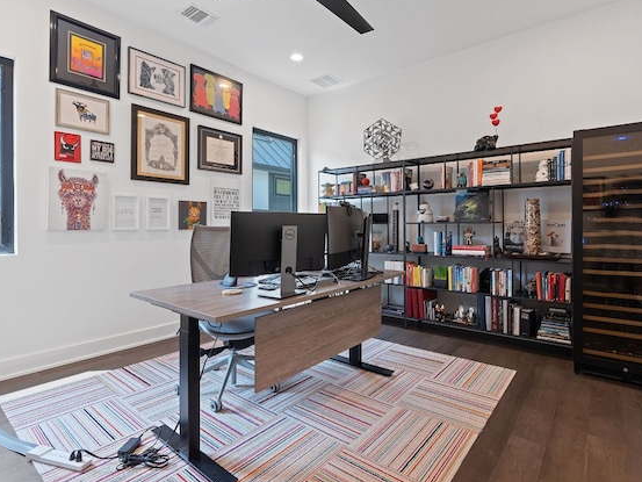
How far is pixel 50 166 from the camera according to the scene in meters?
2.96

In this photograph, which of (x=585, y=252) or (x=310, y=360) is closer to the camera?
(x=310, y=360)

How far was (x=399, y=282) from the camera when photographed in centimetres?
410

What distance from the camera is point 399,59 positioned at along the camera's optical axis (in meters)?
4.04

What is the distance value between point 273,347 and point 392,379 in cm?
117

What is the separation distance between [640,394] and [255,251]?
2733 millimetres

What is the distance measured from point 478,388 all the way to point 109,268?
3248mm

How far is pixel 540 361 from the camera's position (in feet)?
9.47

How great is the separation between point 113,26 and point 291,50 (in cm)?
166

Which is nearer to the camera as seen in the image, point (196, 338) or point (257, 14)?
point (196, 338)

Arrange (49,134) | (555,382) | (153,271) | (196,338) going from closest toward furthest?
(196,338)
(555,382)
(49,134)
(153,271)

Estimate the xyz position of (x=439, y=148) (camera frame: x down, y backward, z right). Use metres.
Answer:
(-1.07, -4.01, 1.37)

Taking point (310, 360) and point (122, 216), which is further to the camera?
point (122, 216)

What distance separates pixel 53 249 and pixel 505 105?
4.35 metres

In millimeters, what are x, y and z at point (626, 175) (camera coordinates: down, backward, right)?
(-479, -2477, 2253)

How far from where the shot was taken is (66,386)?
2.63 meters

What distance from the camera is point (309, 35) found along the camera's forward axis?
356 centimetres

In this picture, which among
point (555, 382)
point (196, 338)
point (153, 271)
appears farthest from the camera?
point (153, 271)

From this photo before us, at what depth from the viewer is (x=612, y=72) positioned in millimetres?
2951

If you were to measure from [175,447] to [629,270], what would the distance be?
126 inches

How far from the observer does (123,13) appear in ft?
10.8

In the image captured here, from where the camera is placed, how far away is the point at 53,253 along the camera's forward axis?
3012 mm

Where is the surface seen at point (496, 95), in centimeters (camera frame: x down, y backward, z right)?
(-152, -359, 184)
